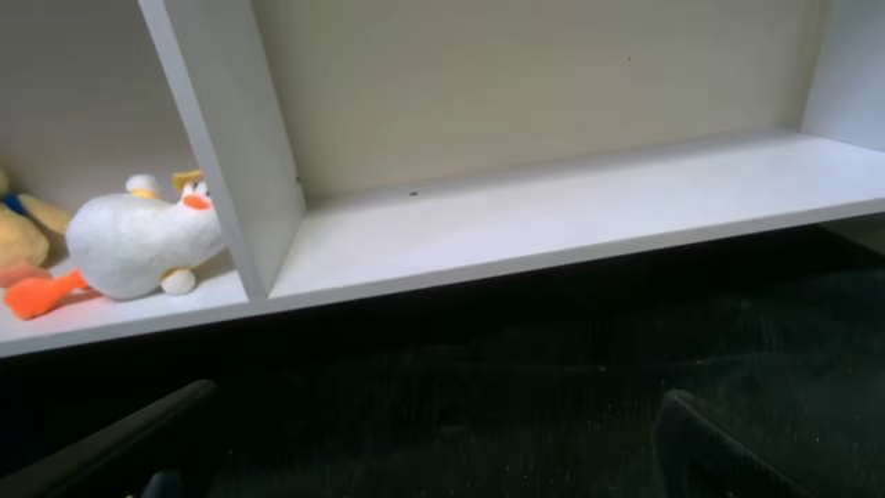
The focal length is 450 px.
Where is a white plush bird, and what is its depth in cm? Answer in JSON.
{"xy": [138, 242], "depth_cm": 29.6}
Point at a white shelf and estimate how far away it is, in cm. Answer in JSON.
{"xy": [553, 222], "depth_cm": 34.7}
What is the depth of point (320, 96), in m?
0.41
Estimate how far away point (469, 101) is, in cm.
42.7
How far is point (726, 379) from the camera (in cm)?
29.0
